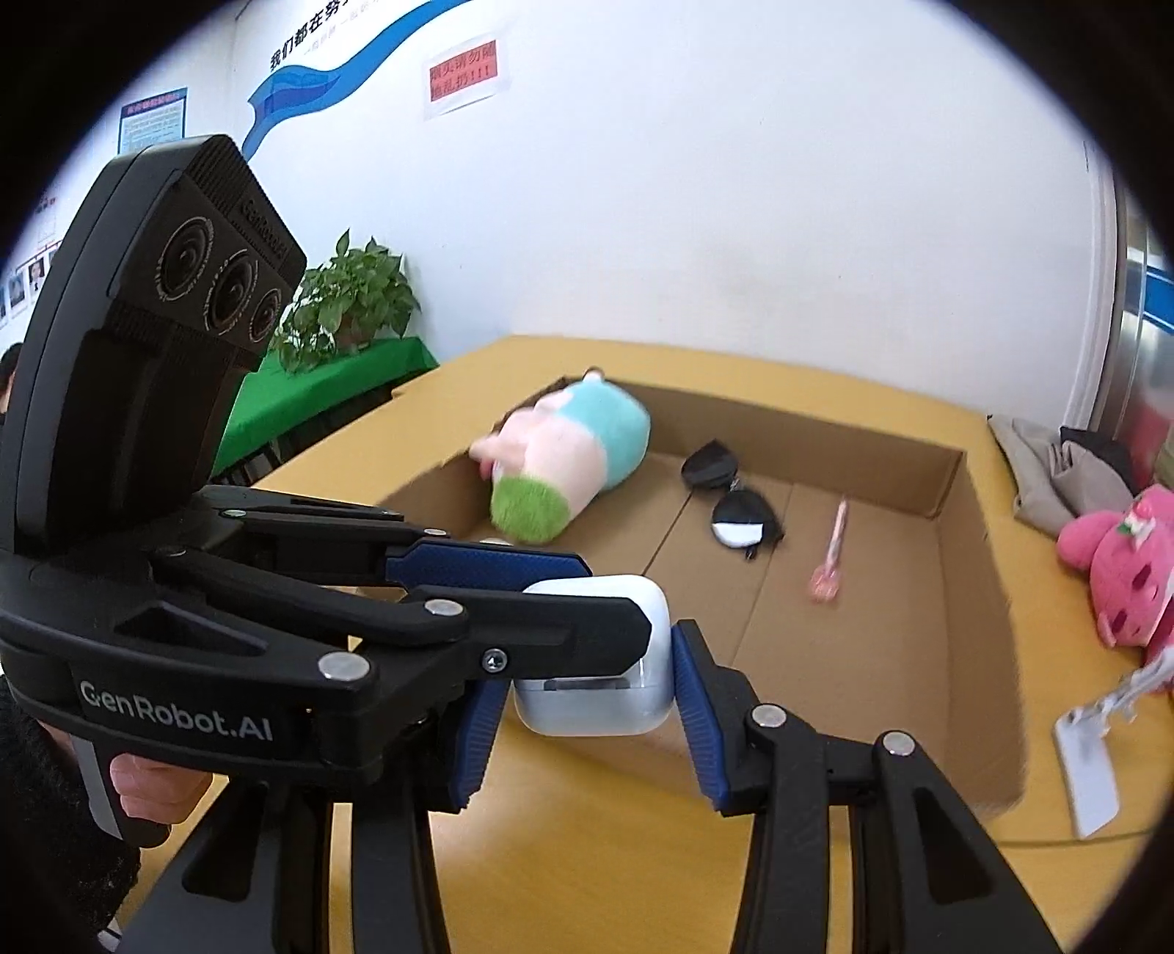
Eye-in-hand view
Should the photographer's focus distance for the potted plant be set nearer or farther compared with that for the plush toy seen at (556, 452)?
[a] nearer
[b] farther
b
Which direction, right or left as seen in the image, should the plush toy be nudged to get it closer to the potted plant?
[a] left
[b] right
a
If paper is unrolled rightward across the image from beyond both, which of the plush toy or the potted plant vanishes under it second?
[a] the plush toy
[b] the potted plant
a
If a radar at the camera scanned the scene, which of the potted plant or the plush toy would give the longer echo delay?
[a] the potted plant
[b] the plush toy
a
